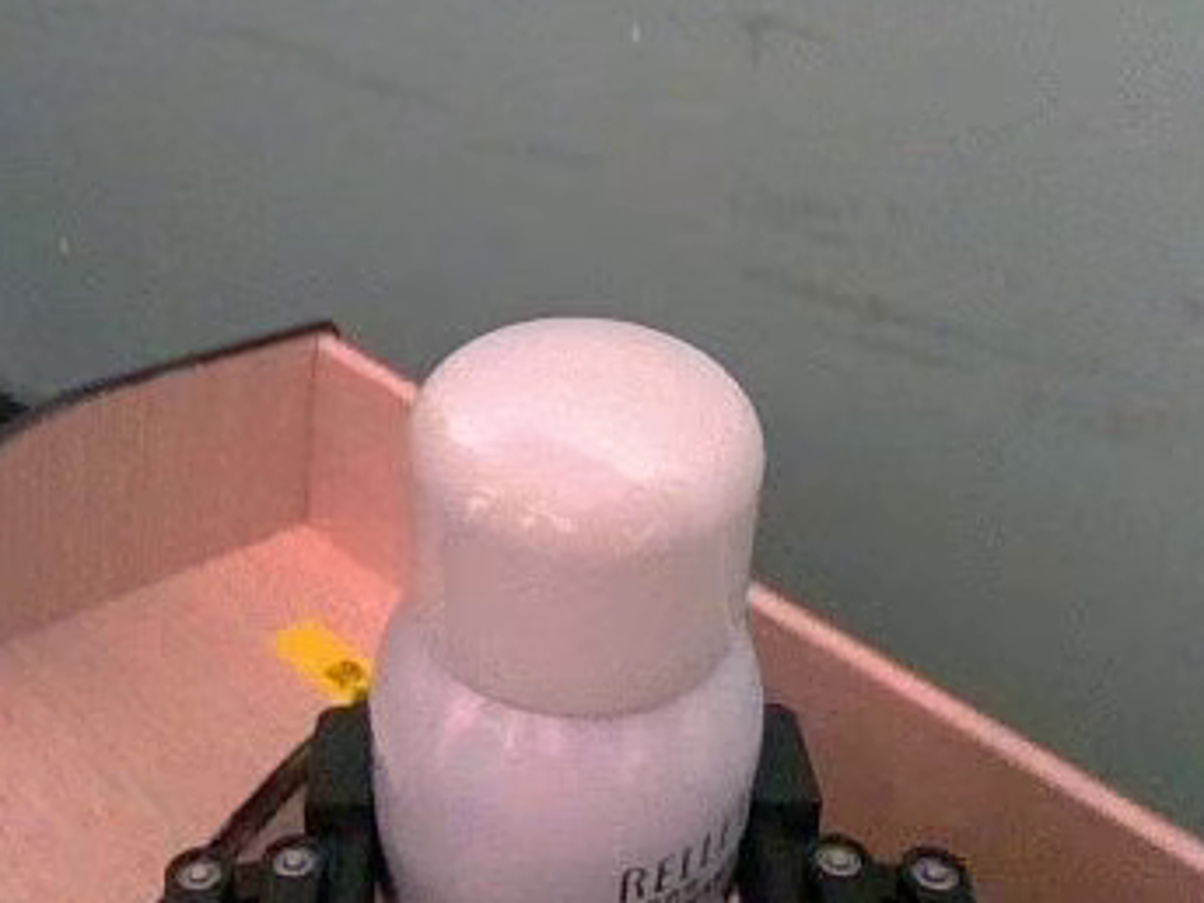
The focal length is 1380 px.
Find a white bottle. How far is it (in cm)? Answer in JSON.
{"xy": [565, 705], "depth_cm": 12.6}
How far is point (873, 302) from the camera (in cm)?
32.5
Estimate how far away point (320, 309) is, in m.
0.448
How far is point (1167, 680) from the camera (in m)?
0.305
